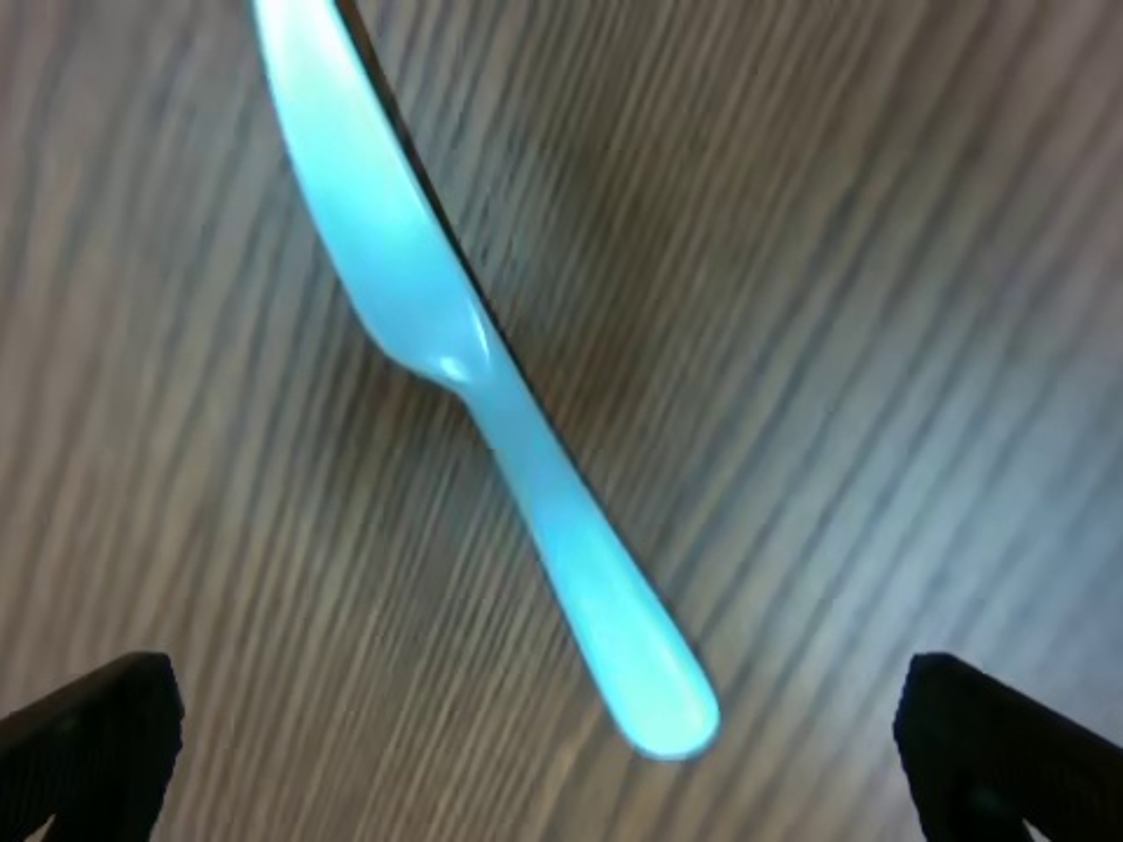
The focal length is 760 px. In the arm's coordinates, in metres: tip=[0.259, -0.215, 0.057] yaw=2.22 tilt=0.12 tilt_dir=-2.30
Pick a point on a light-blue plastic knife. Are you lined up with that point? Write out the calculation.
Light-blue plastic knife: pixel (546, 504)
Where the gripper would land: (535, 487)
Error right in the image ≈ 0.002 m
Error up in the image ≈ -0.004 m
Image right, in the arm's axes = (cos(yaw), sin(yaw)) = (cos(2.22), sin(2.22)) = (-0.605, 0.797)
Image up, in the arm's axes = (-sin(yaw), cos(yaw)) = (-0.797, -0.605)
Move = error right × image right + error up × image up = 0.002 × (-0.605, 0.797) + (-0.004) × (-0.797, -0.605) = (0.002, 0.004) m
Target = tip + move = (0.259, -0.215) + (0.002, 0.004) = (0.261, -0.211) m
Length of the move = √(0.002² + 0.004²) = 0.004 m
Lined up (within 0.02 m)? 0.004 < 0.02, so yes
